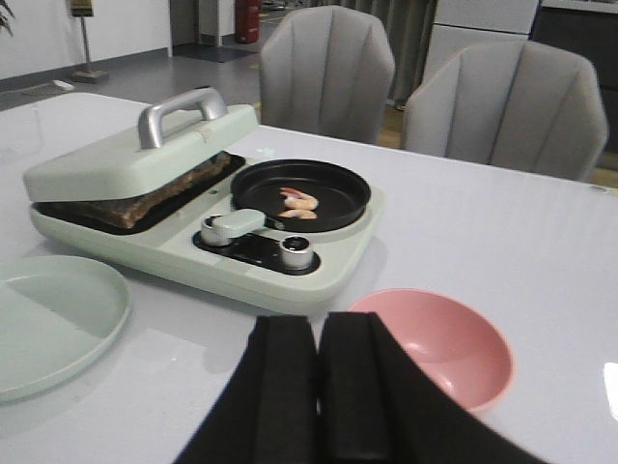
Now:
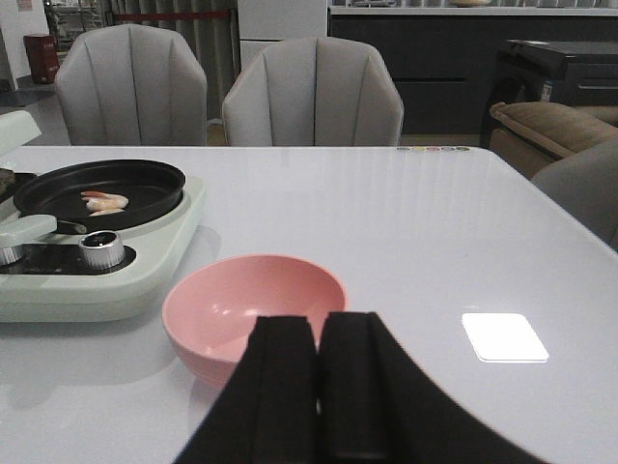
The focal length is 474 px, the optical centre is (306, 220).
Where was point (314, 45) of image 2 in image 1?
[518, 51]
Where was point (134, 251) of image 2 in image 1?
[319, 259]
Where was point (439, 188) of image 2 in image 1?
out of view
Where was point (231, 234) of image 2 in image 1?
[399, 250]
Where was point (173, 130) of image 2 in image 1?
[351, 113]
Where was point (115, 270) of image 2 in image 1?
[303, 273]
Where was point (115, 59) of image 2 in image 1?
[314, 39]
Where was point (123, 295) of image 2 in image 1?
[306, 297]
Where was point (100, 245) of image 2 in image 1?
[296, 249]
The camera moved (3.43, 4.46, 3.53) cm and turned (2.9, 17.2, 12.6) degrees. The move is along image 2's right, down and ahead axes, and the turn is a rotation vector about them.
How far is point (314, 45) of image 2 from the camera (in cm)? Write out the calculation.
In image 1: (518, 51)
Lens distortion: small
With the camera's turn undone = (518, 51) rotated by (-2.9, -17.2, -12.6) degrees = (328, 65)
Shift in y = 65 - 45 = 20 px
Pixels from centre = 65 - 220 = -155 px
Depth = (focal length * move down - pixels from centre * move ahead) / shift = (474 * 4.46 - (-155) * 3.53) / 20 = (2114.04 - (-547.15)) / 20 = 2661.19 / 20 = 133.1 cm
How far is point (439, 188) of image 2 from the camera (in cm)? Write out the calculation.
In image 1: out of view, so can't triangulate
Depth by eye ≈ 70.7 cm
